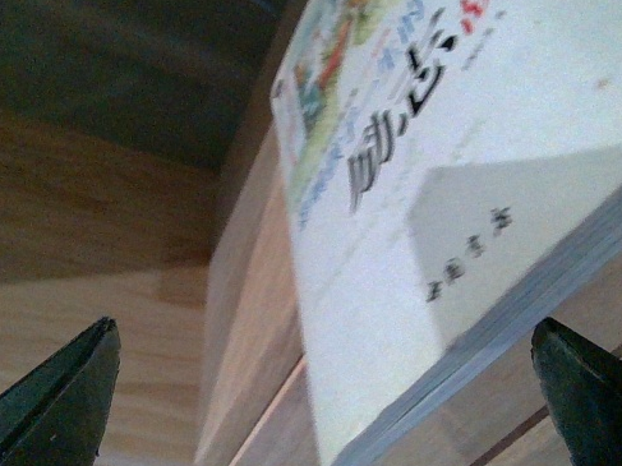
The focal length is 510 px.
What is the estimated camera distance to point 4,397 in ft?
0.24

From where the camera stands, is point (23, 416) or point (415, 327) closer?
point (23, 416)

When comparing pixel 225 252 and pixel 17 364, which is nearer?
pixel 17 364

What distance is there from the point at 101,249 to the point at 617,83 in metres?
0.35

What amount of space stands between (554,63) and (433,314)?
48mm

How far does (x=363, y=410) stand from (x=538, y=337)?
0.04 meters

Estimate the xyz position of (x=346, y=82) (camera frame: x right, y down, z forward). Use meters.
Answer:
(0.012, -0.051, 0.171)

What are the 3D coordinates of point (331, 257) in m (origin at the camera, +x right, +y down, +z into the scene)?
(0.006, 0.007, 0.148)

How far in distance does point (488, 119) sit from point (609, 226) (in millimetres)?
32

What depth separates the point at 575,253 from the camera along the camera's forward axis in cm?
7.6

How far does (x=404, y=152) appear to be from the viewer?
0.403 ft

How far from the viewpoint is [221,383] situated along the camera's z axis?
25.8cm

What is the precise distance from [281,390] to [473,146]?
0.16 metres

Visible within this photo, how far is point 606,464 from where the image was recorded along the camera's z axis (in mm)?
85

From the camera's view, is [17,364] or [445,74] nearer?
[445,74]

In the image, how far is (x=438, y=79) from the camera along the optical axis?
116 mm

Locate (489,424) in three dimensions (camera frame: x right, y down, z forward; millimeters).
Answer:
(85, 92, 250)

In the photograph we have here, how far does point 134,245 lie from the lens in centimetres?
37.9

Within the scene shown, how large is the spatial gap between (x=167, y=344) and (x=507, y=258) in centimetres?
27.0

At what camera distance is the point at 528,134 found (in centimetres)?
8.5

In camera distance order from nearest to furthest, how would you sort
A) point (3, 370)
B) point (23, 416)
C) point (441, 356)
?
point (23, 416)
point (441, 356)
point (3, 370)

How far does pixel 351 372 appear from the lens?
0.12 meters

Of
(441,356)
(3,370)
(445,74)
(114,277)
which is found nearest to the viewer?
(441,356)
